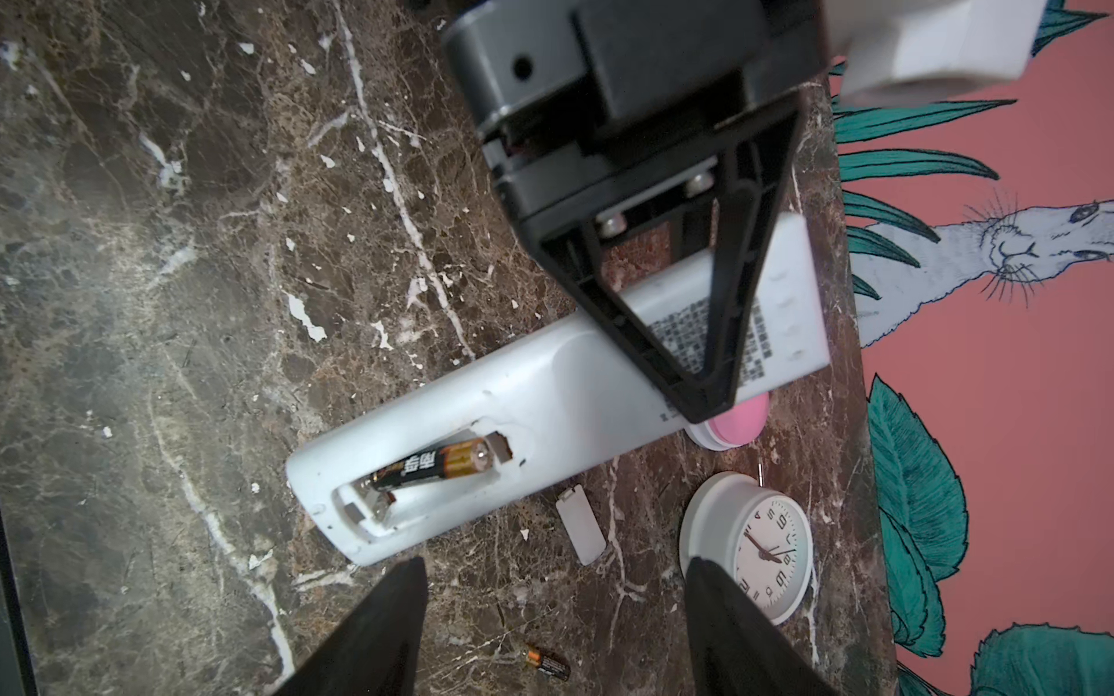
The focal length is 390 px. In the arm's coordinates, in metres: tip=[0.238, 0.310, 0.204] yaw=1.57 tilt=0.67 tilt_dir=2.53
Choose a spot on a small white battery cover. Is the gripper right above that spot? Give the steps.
Small white battery cover: at (574, 508)
Spot straight below the gripper: (490, 522)
Gap right in the image ≈ 0.105 m
Gap up in the image ≈ -0.042 m, after correcting for the viewing angle (in raw pixels, the point is above the landing spot)
Image right, in the arm's axes = (cos(yaw), sin(yaw)) = (cos(1.57), sin(1.57)) = (0.001, 1.000)
Image up, in the arm's axes = (-sin(yaw), cos(yaw)) = (-1.000, 0.001)
Move = gap right × image right + gap up × image up = 0.105 × (0.001, 1.000) + (-0.042) × (-1.000, 0.001) = (0.042, 0.105) m
Goal = tip + move = (0.238, 0.310) + (0.042, 0.105) = (0.280, 0.415) m
Distance to move = √(0.042² + 0.105²) = 0.113 m
Lined up (within 0.02 m)? 0.113 ≥ 0.02, so no
